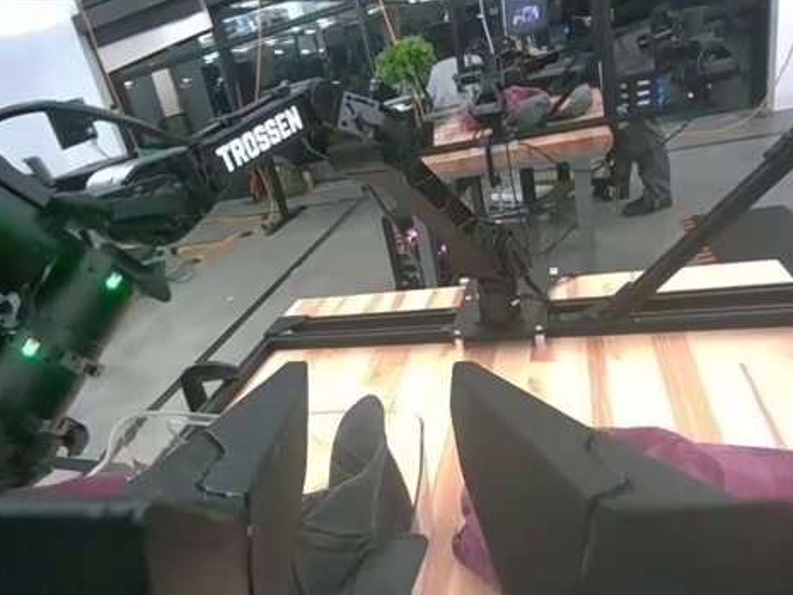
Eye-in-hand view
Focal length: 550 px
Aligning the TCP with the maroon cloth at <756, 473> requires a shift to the right.
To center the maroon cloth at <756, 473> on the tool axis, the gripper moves 31 cm right and 21 cm down.
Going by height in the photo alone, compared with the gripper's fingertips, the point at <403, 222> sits higher.
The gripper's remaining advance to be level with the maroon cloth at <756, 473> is 25 cm.
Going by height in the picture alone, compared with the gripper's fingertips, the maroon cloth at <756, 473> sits lower.
